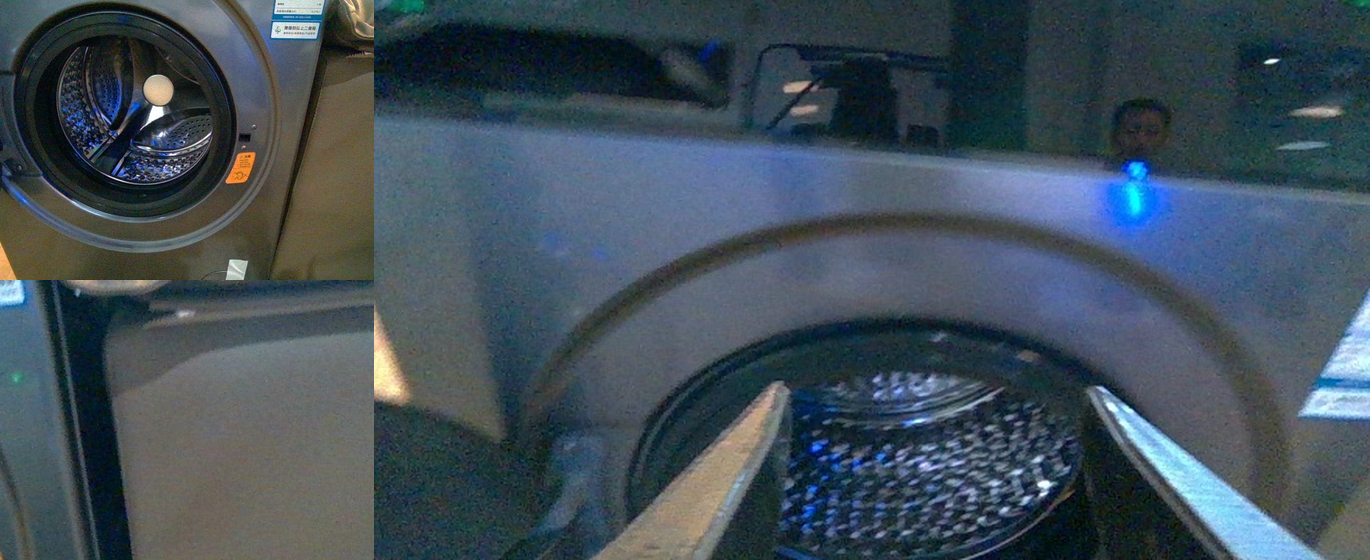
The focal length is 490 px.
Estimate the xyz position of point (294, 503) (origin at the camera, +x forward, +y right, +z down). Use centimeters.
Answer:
(36.4, 8.0, 6.3)

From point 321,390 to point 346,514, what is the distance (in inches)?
3.87

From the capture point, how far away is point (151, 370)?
1.124 ft

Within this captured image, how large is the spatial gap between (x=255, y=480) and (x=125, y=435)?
10.1 cm

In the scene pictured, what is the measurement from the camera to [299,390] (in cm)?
34.0

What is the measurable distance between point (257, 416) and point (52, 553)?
187mm

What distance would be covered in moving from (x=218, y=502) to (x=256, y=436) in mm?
59

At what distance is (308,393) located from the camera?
34.1 cm

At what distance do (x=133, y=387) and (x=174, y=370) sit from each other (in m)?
0.032

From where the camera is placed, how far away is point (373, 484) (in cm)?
35.8

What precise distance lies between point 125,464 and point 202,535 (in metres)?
0.082

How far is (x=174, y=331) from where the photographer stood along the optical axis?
336 mm

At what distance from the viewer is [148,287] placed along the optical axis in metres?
0.286

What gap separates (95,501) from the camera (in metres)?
0.377

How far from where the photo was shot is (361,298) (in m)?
0.327

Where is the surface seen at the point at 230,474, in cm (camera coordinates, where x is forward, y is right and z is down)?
(35.9, 3.2, 4.0)

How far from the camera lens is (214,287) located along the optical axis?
1.028ft

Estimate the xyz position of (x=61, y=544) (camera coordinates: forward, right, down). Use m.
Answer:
(0.360, -0.096, 0.096)
